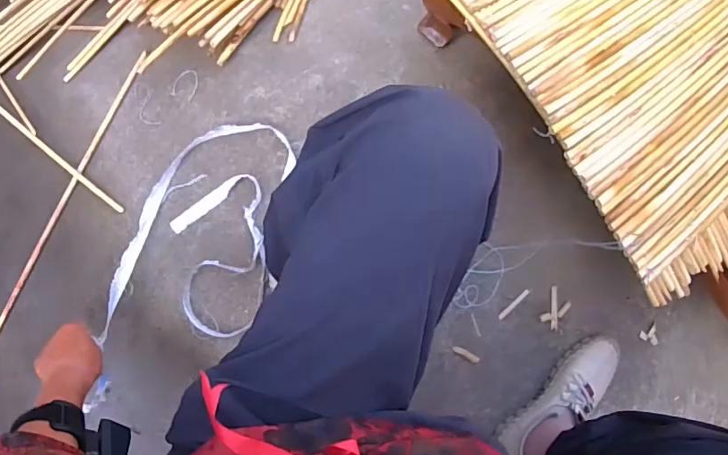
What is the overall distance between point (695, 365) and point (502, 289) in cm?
38.4

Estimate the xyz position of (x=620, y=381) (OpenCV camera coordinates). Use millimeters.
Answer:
(410, 225, 770)

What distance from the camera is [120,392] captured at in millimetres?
723

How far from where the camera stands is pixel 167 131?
74.1 cm

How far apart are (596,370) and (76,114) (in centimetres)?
84.1

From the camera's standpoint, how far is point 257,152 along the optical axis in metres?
0.742

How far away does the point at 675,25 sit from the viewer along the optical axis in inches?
23.01

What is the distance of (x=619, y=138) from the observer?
22.27 inches

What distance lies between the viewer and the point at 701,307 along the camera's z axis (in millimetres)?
787

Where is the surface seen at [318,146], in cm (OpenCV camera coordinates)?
(-3.3, -6.0, 40.8)

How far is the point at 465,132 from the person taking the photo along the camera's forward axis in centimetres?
34.8

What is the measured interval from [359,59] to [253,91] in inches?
6.26

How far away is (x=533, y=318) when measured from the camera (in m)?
0.765

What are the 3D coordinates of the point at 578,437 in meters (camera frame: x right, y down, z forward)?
(0.260, 0.231, 0.572)

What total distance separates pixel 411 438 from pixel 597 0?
52.1 centimetres

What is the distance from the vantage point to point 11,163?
0.713 m
